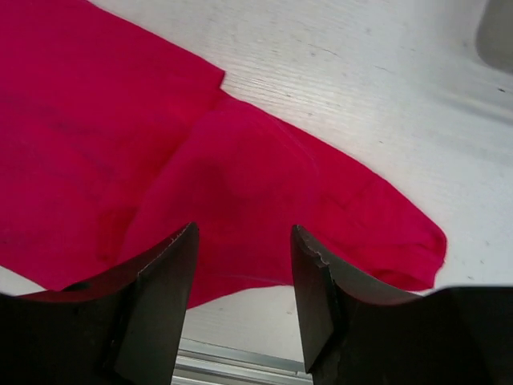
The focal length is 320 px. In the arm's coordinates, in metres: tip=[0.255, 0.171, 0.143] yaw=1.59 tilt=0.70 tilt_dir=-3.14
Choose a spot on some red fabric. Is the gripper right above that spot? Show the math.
Red fabric: pixel (125, 144)
Going straight down, the gripper lands at: (247, 197)
Offset right in the image ~ -0.099 m
Offset up in the image ~ 0.038 m
Image right, in the arm's axes = (cos(yaw), sin(yaw)) = (cos(1.59), sin(1.59)) = (-0.019, 1.000)
Image up, in the arm's axes = (-sin(yaw), cos(yaw)) = (-1.000, -0.019)
Move = offset right * image right + offset up * image up = -0.099 * (-0.019, 1.000) + 0.038 * (-1.000, -0.019) = (-0.036, -0.100) m
New position = tip + move = (0.255, 0.171) + (-0.036, -0.100) = (0.219, 0.071) m
Length of the move = sqrt((-0.036)**2 + (-0.100)**2) = 0.106 m
Lined up (within 0.02 m)? 0.106 >= 0.02, so no
